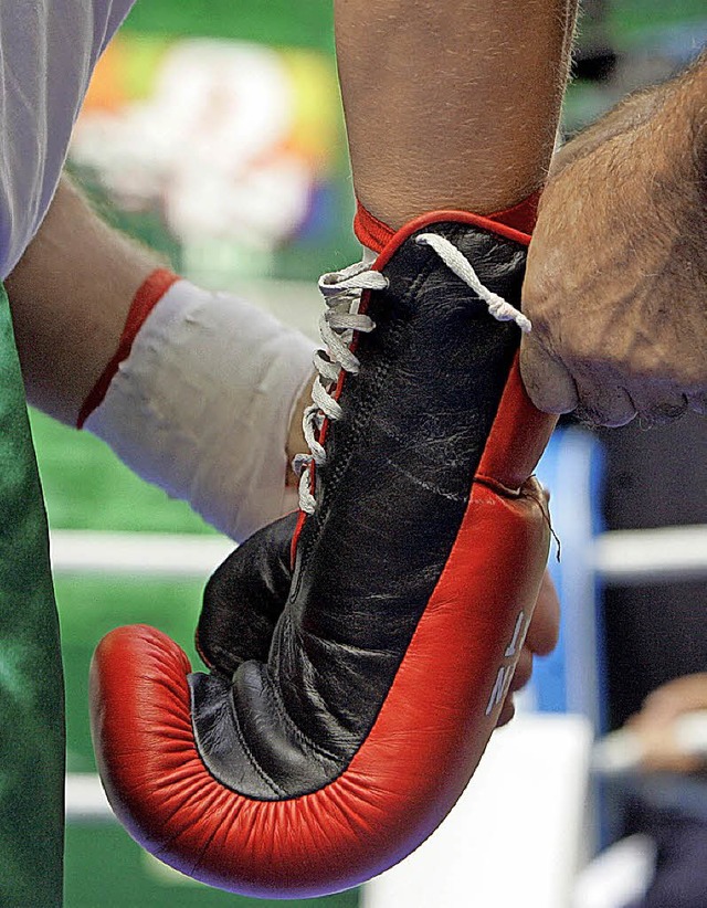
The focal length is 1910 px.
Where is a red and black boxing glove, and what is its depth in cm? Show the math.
Position in the image: (357, 593)
Endpoints: (224, 886), (512, 229)
Size in the image = √((512 - 224)² + (886 - 229)²) = 717 px
Real size ≈ 28.0 cm
Depth = focal length · real size / size in the image = 1910 · 28.0 / 717 = 74.6 cm
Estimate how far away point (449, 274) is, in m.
0.74
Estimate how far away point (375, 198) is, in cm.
75.8
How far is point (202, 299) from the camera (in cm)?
98.1
